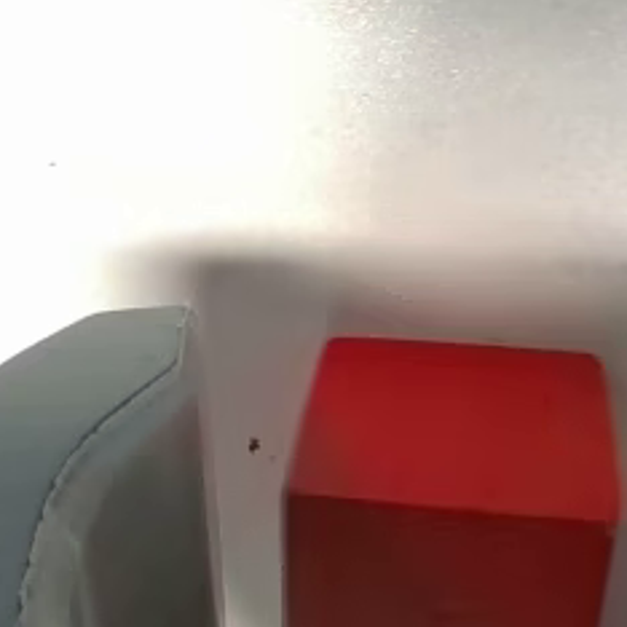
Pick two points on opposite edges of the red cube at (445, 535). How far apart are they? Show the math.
Real size: about 3.7 cm
Edges: (286, 526), (612, 546)
Size in the image = sqrt((612 - 286)^2 + (546 - 526)^2) = 327 px
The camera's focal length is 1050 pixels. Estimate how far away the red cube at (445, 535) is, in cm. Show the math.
Distance = focal length * real size / size in the image = 1050 * 3.7 / 327 = 11.9 cm
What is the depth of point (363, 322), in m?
0.158
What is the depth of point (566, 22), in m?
0.128
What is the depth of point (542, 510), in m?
0.119
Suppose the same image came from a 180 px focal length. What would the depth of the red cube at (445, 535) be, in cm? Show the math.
Distance = focal length * real size / size in the image = 180 * 3.7 / 327 = 2.0 cm
